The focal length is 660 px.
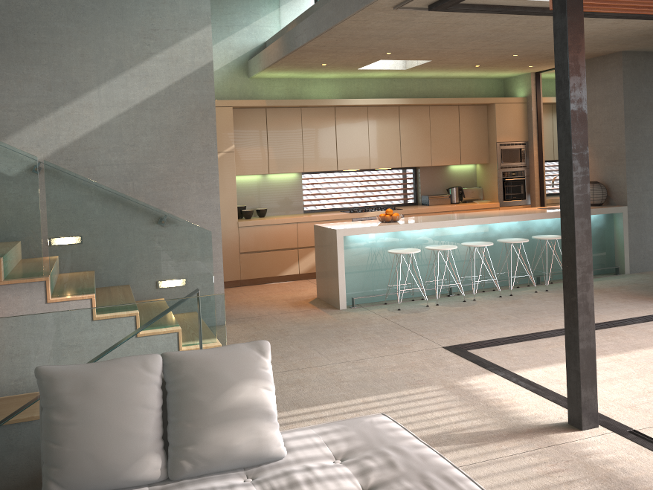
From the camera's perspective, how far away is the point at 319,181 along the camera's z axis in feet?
33.4

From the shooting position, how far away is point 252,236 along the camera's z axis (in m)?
9.13

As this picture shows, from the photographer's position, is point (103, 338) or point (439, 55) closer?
point (103, 338)

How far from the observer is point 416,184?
10.7 meters

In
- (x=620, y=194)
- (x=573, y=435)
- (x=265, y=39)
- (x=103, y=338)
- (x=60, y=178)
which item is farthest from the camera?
(x=265, y=39)

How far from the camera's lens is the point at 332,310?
744 cm

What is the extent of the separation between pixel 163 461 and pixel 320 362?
2868mm

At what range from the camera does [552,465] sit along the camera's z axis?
358 cm

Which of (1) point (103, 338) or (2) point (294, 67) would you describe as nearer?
(1) point (103, 338)

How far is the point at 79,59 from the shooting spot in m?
6.27

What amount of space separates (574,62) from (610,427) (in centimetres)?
216

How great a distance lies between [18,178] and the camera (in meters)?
5.01

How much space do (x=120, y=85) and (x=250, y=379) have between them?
4.51 m

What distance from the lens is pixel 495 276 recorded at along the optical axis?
25.3 feet

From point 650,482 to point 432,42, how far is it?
5.20 m

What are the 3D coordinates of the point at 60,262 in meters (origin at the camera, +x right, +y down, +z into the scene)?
(-2.08, 0.14, 5.18)

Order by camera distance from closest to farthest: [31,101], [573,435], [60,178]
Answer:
[573,435] → [60,178] → [31,101]

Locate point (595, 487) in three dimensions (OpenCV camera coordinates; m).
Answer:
(1.31, 1.17, 3.33)

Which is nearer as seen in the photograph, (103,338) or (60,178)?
(103,338)

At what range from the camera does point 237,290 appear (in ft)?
29.2

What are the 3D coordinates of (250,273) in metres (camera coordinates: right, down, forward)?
(-1.05, 0.38, 9.17)

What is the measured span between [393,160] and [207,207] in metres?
3.96

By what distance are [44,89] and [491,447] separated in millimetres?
5070
